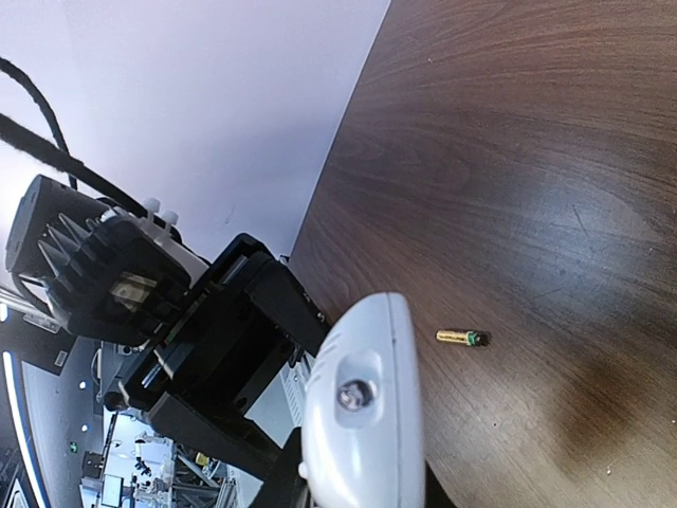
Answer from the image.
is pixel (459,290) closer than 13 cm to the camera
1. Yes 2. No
2
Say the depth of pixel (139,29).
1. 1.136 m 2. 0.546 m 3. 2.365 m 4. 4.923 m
2
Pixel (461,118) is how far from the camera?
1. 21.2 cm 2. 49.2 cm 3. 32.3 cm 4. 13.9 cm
3
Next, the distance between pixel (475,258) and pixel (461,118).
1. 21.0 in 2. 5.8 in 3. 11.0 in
2
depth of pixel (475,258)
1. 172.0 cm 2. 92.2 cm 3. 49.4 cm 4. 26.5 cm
4
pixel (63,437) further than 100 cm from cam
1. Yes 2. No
1
